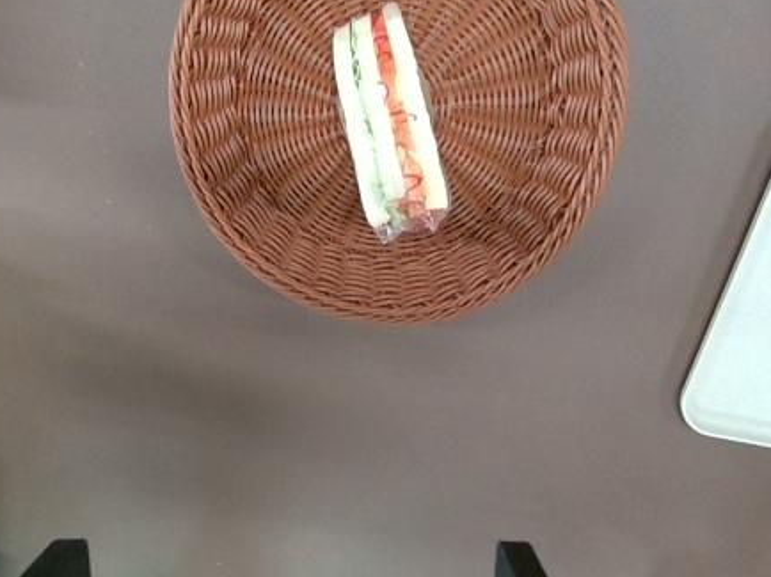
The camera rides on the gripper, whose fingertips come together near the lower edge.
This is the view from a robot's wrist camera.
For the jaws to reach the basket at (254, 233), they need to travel 2 inches to the left, 3 inches up and 14 inches forward.
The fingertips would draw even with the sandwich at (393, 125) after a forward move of 11 inches.
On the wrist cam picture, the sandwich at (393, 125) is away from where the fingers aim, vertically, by 5 inches up.
